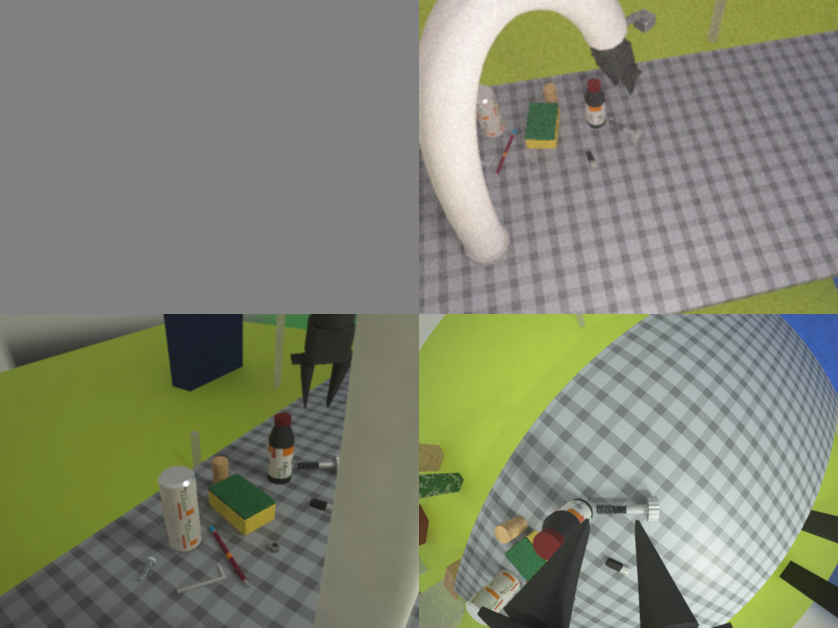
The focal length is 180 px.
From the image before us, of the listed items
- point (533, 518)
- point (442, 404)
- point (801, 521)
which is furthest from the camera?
point (442, 404)

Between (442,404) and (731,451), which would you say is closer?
(731,451)

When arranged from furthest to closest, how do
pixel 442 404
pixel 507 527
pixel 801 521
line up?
pixel 442 404 → pixel 801 521 → pixel 507 527

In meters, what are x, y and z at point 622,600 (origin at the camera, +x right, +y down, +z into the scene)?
(-0.011, 0.255, 0.287)

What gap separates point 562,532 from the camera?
16.4cm

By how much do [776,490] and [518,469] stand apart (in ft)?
1.696

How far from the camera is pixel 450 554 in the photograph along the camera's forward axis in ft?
3.861

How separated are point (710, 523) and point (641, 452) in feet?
0.583

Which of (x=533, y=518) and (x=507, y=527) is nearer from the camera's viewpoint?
(x=507, y=527)

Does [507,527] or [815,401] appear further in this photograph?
[815,401]

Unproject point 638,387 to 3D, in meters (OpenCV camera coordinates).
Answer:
(0.017, -0.141, 0.279)

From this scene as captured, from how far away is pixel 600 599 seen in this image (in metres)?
0.285

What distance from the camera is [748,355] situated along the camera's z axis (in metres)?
0.284

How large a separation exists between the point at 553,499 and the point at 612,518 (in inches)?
4.11

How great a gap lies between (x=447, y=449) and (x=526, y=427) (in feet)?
3.539

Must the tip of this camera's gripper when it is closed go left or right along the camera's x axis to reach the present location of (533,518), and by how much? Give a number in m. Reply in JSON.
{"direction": "left", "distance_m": 0.153}

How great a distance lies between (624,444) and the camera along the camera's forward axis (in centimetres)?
28.0

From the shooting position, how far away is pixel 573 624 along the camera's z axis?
11.23 inches

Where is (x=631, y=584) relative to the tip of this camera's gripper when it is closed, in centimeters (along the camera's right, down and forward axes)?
(1.9, 16.6, 14.4)

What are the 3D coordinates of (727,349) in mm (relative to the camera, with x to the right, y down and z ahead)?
(214, -263, 282)

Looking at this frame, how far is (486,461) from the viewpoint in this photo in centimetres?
118.1

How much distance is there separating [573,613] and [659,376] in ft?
1.637

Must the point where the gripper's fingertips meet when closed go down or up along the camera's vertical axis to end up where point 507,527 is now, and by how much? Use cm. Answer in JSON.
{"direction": "down", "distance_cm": 4.1}

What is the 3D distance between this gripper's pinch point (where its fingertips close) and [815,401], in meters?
0.649

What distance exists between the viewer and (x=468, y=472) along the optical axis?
117.5 cm

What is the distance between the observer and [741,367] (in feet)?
0.932

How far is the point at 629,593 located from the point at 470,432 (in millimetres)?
1794
